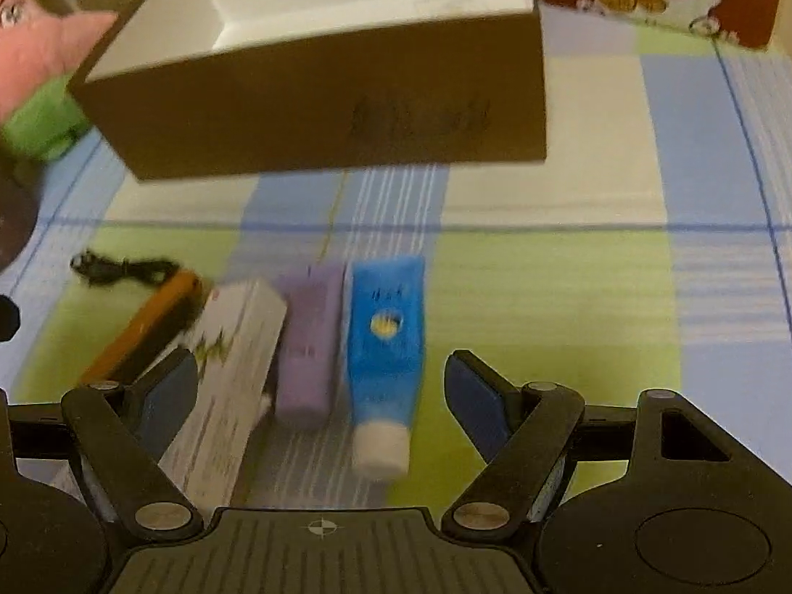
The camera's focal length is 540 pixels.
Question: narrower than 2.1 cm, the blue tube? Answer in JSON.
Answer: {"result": false}

